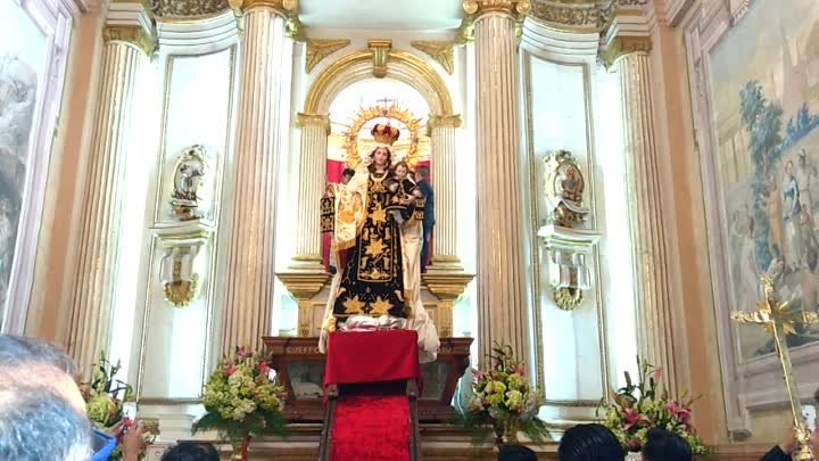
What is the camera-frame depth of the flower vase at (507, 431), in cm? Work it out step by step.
Opposite edges: (506, 419), (506, 444)
Actual span across the line of sight ≈ 22.7 cm
Span in pixels = 444 - 419 = 25 px
Focal length ≈ 750 px
Depth = focal length × actual span / span in pixels = 750 × 22.7 / 25 = 681.0 cm
